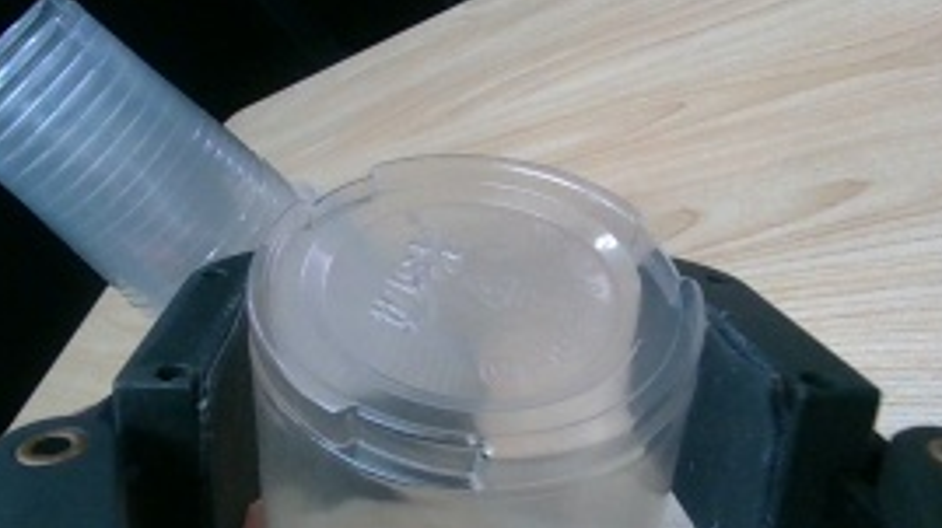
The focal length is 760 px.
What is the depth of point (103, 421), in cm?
7.7
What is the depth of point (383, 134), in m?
0.480
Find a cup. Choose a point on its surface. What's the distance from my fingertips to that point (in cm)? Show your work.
Where the fingertips would meet: at (440, 336), depth ≈ 11.2 cm
Cup: at (478, 305), depth ≈ 9.3 cm
Ahead = object depth − fingertip depth = 9.3 − 11.2 = -1.9 cm
Right of the fingertips ≈ 0.3 cm
Down from the fingertips ≈ -0.5 cm
Total distance = √(ahead² + right² + down²) = √((-1.9)² + 0.3² + (-0.5)²) = 2.0 cm
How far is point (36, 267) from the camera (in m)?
1.128
